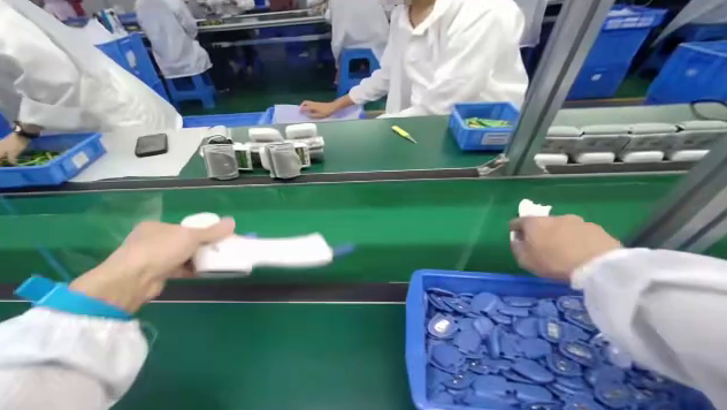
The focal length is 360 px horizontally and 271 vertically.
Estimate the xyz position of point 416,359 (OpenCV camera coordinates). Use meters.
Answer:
(0.045, 0.177, 0.295)

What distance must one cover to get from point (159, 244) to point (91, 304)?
7.7 centimetres

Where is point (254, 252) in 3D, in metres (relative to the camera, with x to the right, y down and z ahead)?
(-0.109, 0.064, 0.341)

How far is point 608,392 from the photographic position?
30.2cm

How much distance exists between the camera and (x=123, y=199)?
3.438 ft

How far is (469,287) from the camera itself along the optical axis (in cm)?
39.1

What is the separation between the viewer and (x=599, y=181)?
77.1 cm

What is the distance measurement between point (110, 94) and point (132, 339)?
1045mm

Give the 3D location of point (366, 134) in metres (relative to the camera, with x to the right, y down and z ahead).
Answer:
(0.000, -0.394, 1.662)

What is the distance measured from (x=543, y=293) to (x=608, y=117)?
1.328 meters

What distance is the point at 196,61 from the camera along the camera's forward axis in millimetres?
3243

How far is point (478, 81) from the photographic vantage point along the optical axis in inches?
42.01

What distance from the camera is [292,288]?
0.592 meters

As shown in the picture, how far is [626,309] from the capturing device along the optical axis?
241 millimetres

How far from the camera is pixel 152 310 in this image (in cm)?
38.7

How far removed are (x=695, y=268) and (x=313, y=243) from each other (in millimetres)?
280
